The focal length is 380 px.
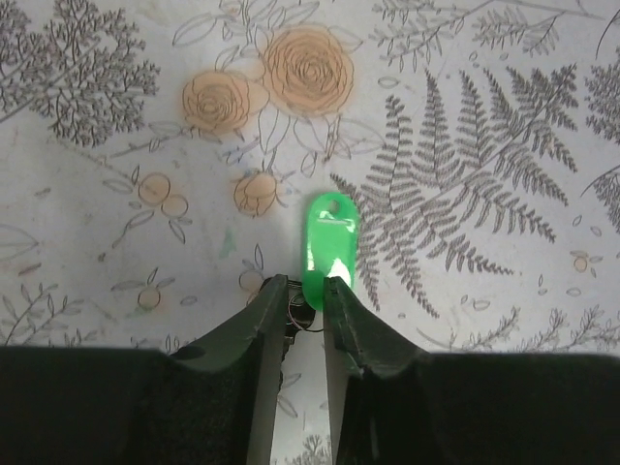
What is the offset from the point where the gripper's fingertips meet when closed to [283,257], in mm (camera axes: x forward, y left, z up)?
(5, 8, 11)

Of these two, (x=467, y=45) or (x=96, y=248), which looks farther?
(x=467, y=45)

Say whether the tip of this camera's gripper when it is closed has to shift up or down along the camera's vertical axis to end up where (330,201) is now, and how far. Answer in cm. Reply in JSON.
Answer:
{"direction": "up", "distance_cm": 3.3}

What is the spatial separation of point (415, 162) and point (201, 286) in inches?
4.18

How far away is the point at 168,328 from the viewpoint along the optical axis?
0.145 m

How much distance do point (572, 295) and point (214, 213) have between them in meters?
0.173

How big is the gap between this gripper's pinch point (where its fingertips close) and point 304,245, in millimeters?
16

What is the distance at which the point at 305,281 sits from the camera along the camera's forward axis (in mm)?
152

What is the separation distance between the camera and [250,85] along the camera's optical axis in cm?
15.5

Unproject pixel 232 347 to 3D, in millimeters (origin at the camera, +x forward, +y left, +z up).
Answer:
(78, 17, -23)

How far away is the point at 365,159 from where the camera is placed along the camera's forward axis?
0.537ft

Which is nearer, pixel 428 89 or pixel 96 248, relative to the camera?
pixel 96 248

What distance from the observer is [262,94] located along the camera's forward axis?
6.13 inches

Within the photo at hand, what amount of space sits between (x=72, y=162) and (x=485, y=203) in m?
0.175

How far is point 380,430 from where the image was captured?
5.2cm

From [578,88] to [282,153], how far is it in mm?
156

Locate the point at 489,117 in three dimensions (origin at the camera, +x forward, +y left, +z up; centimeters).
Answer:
(17.7, -8.4, 5.7)

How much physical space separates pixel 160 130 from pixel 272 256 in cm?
6.6

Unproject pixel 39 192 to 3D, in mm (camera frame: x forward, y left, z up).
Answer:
(137, 101, 17)

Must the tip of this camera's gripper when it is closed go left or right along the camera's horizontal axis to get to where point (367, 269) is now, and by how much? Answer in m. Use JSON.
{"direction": "right", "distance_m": 0.027}

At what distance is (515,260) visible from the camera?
177 millimetres

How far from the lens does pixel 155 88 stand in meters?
0.147

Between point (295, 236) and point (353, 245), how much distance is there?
24mm

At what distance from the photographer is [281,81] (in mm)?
158
